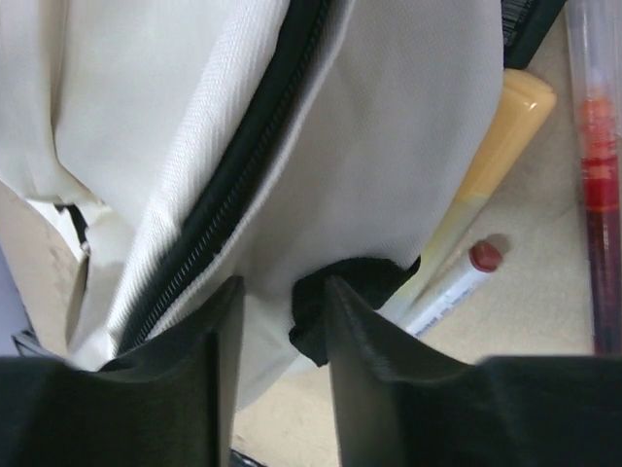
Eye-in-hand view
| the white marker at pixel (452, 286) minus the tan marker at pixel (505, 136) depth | 1.6 inches |
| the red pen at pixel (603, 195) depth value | 5.5 inches |
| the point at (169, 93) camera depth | 6.6 inches |
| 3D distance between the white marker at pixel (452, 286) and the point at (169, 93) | 5.6 inches |
